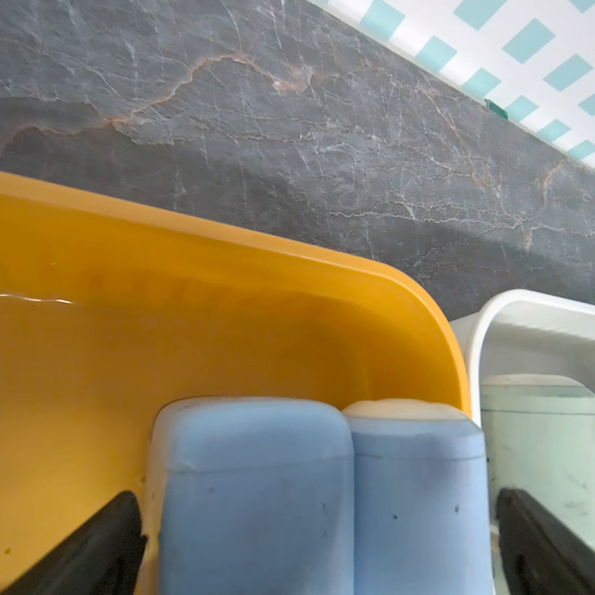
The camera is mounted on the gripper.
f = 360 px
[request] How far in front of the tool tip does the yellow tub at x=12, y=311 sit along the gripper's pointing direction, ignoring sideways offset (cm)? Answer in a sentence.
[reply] To be level with the yellow tub at x=12, y=311, the gripper must still advance 5.9 cm.
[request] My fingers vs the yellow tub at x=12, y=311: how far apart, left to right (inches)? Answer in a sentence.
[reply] Compared with the fingertips, the yellow tub at x=12, y=311 sits off to the side by 4.5 in to the left.
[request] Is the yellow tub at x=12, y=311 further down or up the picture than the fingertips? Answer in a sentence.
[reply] In the picture, the yellow tub at x=12, y=311 appears further up.
